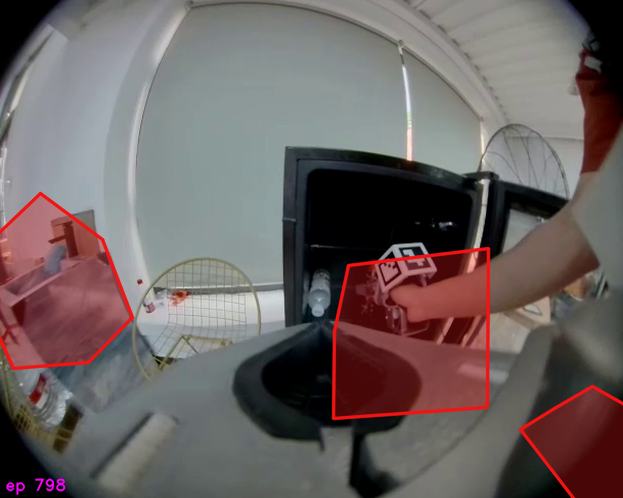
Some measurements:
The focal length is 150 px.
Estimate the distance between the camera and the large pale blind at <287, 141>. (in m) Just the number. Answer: 0.710
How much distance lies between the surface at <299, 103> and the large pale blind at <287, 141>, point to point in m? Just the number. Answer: 0.244
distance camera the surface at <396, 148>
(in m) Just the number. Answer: 0.866
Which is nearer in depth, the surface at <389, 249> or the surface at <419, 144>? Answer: surface at <389, 249>
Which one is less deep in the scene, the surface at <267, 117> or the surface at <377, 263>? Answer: surface at <377, 263>
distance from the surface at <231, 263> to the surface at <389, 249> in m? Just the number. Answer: 0.831
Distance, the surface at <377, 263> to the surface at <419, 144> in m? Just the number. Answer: 1.238
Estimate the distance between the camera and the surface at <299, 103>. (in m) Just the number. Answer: 0.648
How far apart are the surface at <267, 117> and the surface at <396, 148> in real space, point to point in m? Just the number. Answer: 0.840
